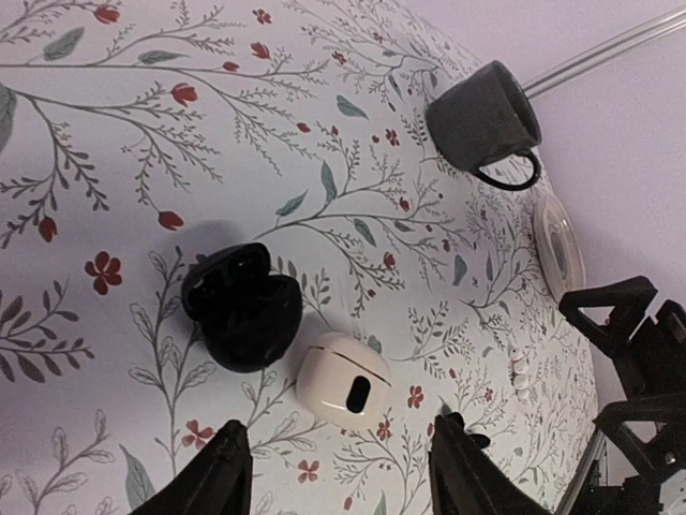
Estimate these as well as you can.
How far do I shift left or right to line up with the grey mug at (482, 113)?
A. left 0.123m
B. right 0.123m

B. right 0.123m

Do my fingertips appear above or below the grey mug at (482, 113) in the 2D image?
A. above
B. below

B. below

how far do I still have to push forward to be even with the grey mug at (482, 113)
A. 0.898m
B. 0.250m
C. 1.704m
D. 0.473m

B. 0.250m

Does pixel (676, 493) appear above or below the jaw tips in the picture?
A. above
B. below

B. below

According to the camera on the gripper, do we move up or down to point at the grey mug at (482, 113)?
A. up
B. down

A. up

